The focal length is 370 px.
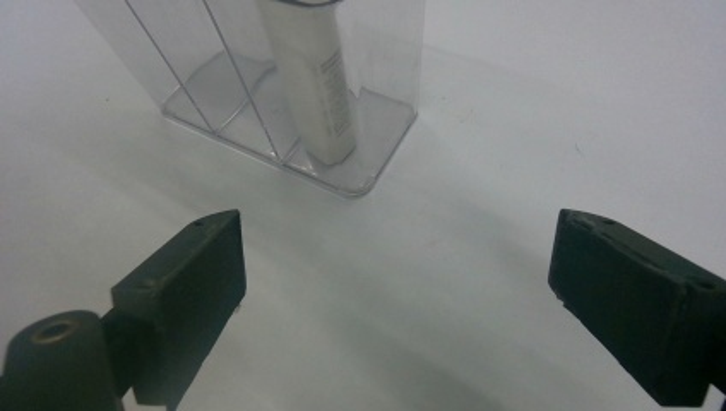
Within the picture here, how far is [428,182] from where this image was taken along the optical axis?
160mm

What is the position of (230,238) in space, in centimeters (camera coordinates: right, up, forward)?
(-3.1, -0.8, 8.6)

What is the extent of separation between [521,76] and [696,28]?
3.76 inches

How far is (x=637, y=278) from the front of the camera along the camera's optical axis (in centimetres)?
6.8

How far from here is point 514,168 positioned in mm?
159

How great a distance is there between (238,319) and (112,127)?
13.3 cm

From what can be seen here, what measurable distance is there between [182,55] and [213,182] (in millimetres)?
58

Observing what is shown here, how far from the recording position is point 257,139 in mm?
163

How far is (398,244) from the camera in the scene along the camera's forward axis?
14.7 cm

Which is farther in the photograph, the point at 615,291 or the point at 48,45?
the point at 48,45

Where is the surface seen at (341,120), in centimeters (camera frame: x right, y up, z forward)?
(-0.7, 2.8, 12.3)

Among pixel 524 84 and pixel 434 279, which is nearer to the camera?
pixel 434 279

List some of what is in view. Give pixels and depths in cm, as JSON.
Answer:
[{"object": "white tube", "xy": [314, 84], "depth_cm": 11.0}]

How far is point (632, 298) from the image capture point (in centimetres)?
7.0

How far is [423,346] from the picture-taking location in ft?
0.415

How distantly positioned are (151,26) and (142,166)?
75 millimetres

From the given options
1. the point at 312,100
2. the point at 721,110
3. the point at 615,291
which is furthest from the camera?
the point at 721,110

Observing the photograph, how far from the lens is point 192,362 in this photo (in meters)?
0.072
